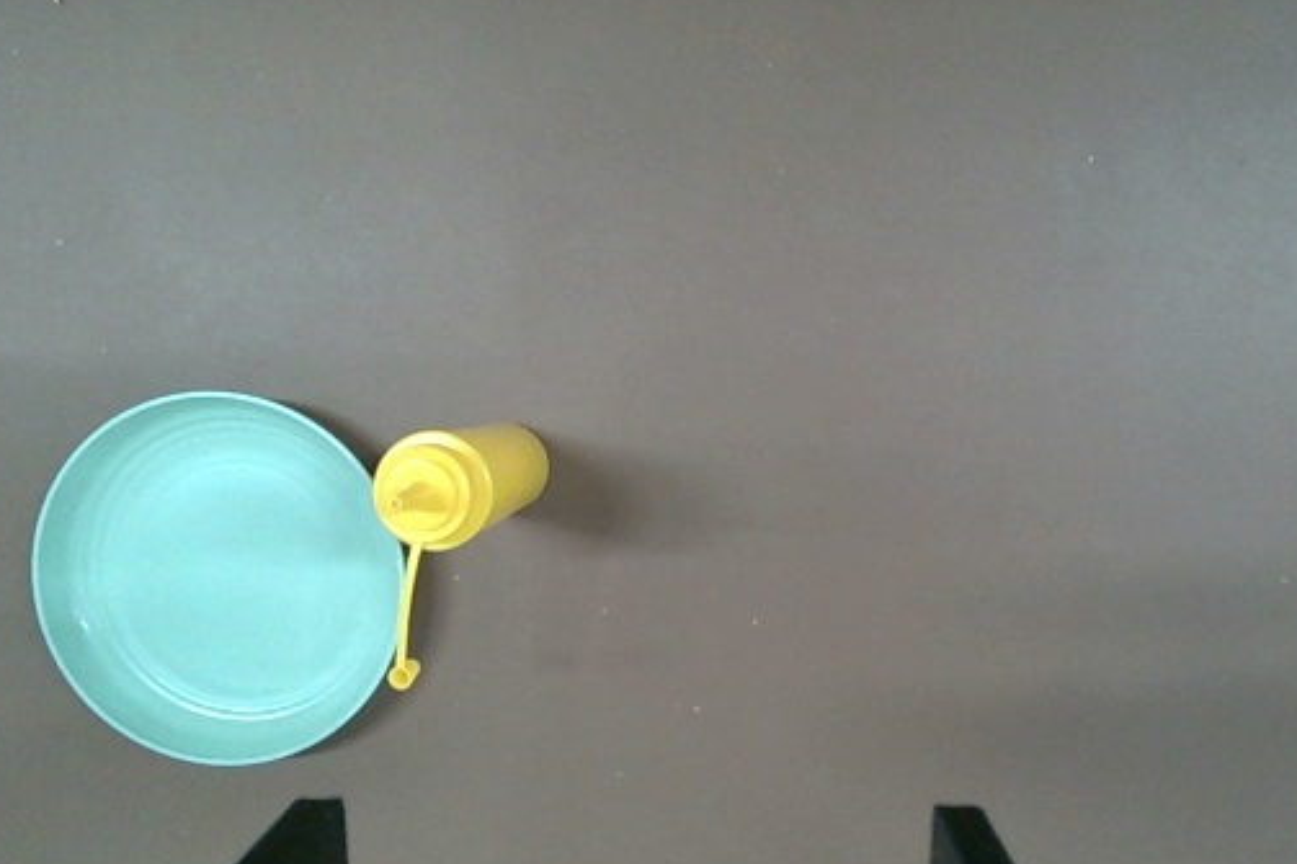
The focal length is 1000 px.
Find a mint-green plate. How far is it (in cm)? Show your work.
Pixel: (217, 563)
Opposite edges: (217, 393), (217, 764)
Span in the image = 764 - 393 = 371 px
True span ≈ 19.8 cm
Depth = focal length × true span / span in the image = 1000 × 19.8 / 371 = 53.4 cm
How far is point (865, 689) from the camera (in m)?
0.537
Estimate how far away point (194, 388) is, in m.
0.535
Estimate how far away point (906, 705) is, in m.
0.537
